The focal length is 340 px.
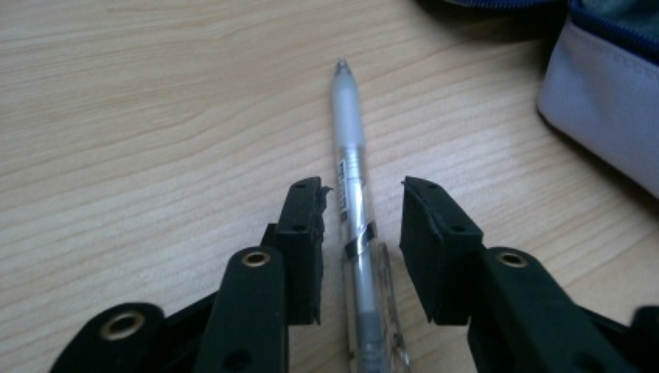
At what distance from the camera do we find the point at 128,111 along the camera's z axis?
147 millimetres

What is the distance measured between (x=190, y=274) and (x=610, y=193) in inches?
6.09

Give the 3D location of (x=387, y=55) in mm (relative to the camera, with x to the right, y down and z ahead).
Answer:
(29, -66, 167)

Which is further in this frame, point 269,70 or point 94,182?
point 269,70

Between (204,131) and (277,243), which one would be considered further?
(204,131)

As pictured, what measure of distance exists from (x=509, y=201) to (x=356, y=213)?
65 mm

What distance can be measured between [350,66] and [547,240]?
0.366 feet

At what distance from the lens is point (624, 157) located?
0.385ft

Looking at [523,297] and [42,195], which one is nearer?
[523,297]

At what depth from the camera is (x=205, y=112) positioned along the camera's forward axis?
14.6 cm

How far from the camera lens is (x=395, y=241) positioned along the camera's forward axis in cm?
10.0

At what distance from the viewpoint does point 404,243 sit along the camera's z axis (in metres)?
0.094

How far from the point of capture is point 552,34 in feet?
0.581

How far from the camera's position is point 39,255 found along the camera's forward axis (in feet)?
0.369

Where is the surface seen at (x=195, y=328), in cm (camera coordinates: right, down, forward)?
(-2.6, 2.7, 6.5)

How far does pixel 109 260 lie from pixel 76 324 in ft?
0.066

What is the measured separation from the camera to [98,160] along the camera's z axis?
13.3 cm
